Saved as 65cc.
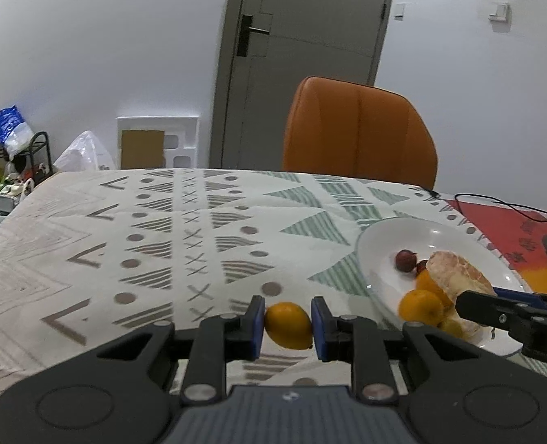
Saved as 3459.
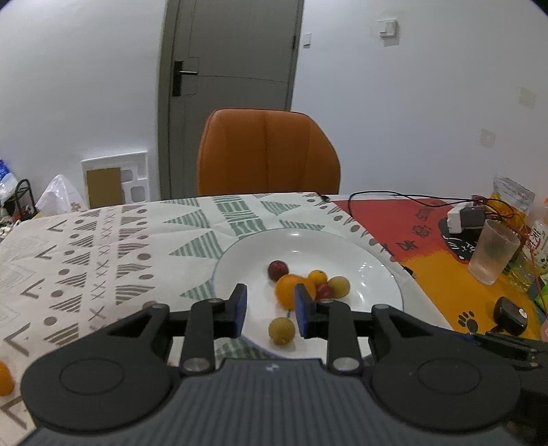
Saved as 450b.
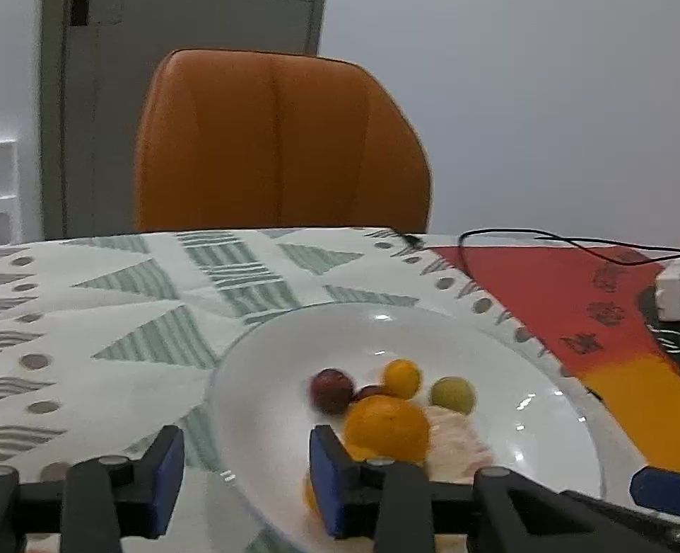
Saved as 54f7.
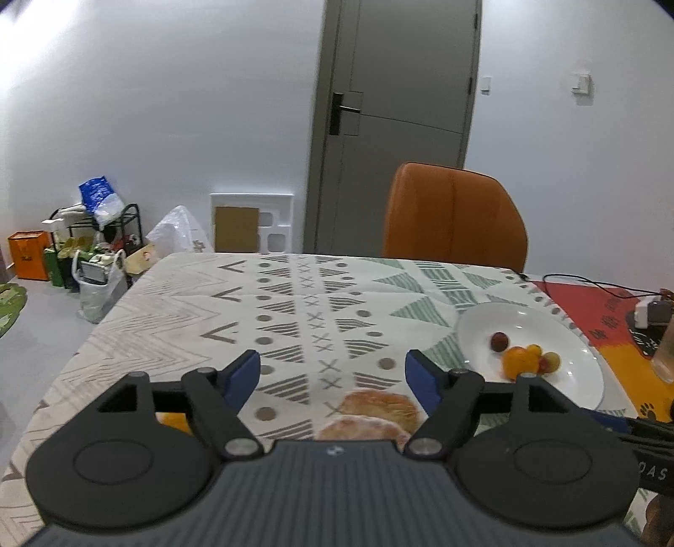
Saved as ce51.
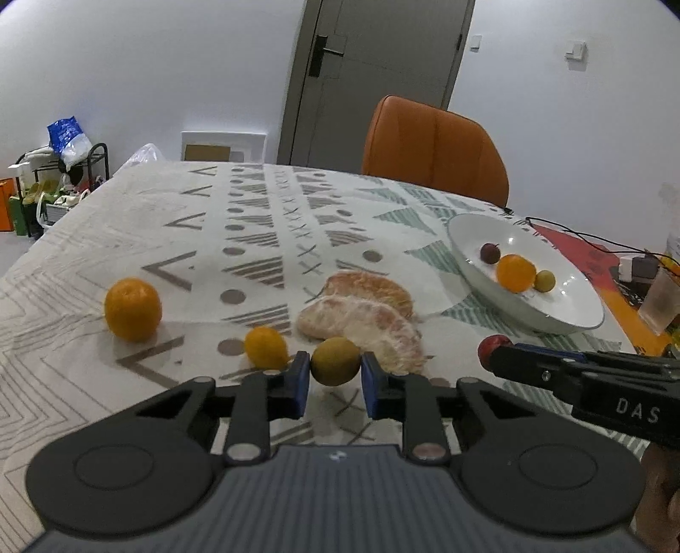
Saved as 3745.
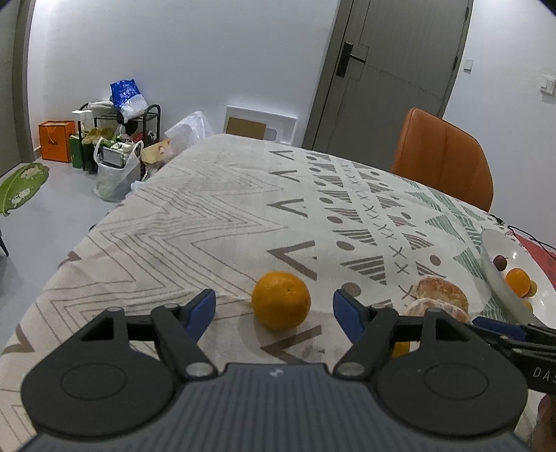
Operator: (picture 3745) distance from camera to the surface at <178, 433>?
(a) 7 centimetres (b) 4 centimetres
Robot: b
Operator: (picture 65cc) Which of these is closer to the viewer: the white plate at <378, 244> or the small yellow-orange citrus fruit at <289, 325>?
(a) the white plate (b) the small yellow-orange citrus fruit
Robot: b
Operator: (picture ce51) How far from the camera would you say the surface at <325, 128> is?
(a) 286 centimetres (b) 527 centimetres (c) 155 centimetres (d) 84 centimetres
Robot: c
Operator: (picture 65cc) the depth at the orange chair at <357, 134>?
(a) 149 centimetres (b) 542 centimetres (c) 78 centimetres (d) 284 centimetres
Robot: c
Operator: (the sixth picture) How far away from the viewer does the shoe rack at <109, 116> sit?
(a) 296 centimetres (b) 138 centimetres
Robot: b
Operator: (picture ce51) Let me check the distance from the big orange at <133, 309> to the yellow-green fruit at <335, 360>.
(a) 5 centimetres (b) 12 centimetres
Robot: b
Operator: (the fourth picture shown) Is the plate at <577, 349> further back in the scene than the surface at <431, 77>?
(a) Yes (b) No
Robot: b
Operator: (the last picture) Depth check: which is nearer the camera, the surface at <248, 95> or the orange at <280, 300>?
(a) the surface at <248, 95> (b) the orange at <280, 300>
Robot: b
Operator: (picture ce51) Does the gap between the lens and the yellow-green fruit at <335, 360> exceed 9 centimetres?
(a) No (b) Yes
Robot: b
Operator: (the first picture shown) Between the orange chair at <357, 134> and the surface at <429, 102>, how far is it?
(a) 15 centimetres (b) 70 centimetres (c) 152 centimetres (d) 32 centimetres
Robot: b
